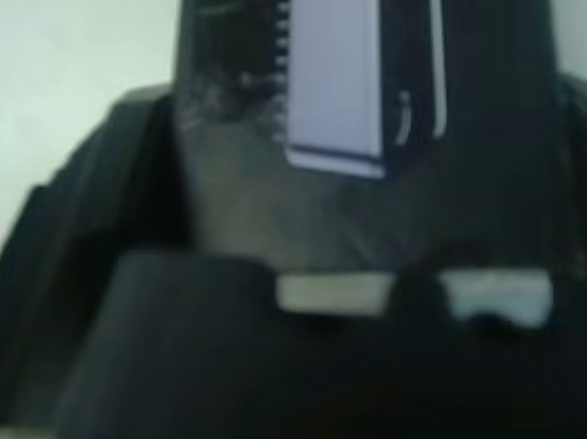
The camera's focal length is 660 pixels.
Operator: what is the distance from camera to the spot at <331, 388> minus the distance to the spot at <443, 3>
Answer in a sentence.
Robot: My estimate is -4.0 cm.
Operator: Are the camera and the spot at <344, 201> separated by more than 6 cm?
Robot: Yes.
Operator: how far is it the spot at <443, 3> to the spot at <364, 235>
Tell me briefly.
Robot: Just about 3.6 cm.
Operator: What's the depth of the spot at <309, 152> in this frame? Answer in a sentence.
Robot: It's roughly 9.1 cm from the lens.
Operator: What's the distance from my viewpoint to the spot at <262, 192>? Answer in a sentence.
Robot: The depth is 9.1 cm.
